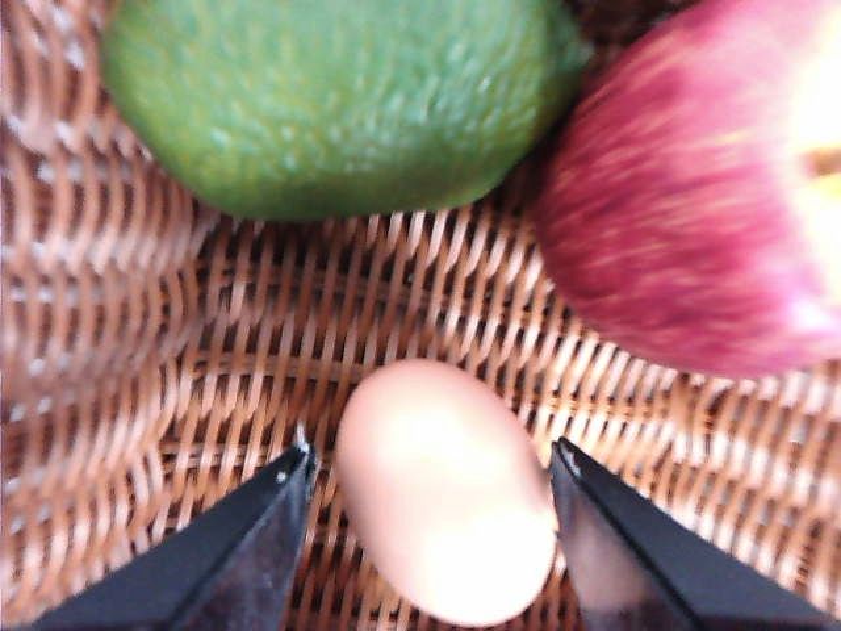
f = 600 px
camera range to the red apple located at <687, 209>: 87 mm
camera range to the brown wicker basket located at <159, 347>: 134 mm
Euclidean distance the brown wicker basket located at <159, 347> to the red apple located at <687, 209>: 111 mm
